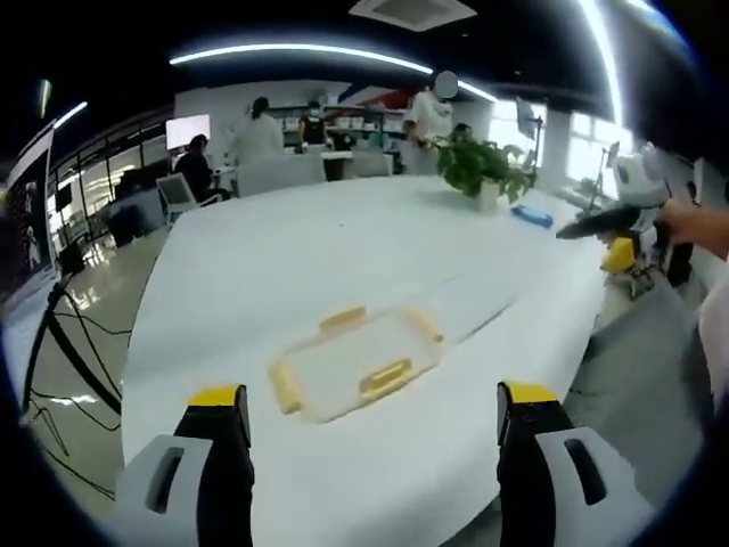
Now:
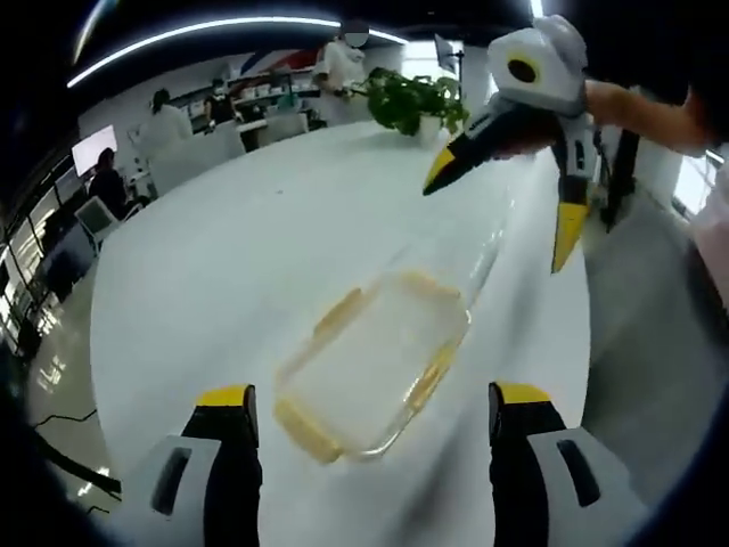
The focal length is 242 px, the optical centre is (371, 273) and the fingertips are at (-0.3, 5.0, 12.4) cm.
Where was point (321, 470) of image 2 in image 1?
[281, 415]
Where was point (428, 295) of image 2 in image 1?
[419, 331]
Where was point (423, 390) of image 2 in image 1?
[374, 389]
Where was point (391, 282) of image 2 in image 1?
[395, 313]
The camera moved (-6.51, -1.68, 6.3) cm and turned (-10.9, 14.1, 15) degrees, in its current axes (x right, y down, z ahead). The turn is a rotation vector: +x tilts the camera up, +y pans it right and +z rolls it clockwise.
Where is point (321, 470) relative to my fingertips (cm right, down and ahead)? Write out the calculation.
In image 1: (281, 415)
Lens distortion: too large to triangulate
Depth by eye ≈ 13.1 cm
Right of the camera ≈ -3.7 cm
Down from the camera ≈ 14.4 cm
From the fingertips = (right, down, depth) - fingertips = (-3.7, 14.4, 13.1) - (-0.3, 5.0, 12.4) = (-3.4, 9.4, 0.7) cm
Would closing now pinch that exact spot? no
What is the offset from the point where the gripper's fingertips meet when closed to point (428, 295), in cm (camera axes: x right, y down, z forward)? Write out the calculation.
In image 1: (419, 331)
Lens distortion: small
With the camera's turn undone = (419, 331) rotated by (10.9, -14.1, -15) degrees = (366, 277)
Parallax in x = 366 - 428 = -62 px
Pixels from centre = 366 - 371 = -5 px
Depth = (focal length · move right - pixels from centre · move ahead) / parallax = (242 · (-6.51) - (-5) · 6.3) / (-62) = (-1575.42 - (-31.5)) / (-62) = -1543.92 / (-62) = 24.9 cm
Right of the camera = (x - centre x) · depth / focal length = (428 - 371) · 24.9 / 242 = 5.9 cm
Down from the camera = (y - centre y) · depth / focal length = (295 - 273) · 24.9 / 242 = 2.3 cm
From the fingertips = (right, down, depth) - fingertips = (5.9, 2.3, 24.9) - (-0.3, 5.0, 12.4) = (6.2, -2.7, 12.5) cm
Would closing now pinch that exact spot? no
